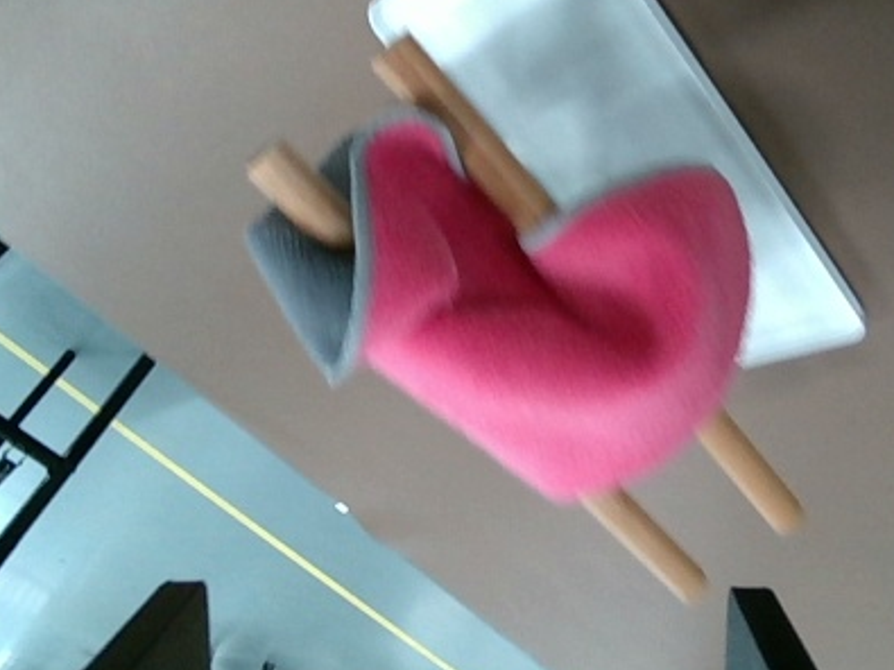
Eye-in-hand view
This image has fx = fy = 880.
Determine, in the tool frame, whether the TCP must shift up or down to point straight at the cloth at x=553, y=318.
Up.

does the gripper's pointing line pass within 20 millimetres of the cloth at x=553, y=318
Nope.

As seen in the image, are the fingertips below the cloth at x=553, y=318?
Yep.

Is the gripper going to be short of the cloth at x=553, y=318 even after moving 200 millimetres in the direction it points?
Nope.

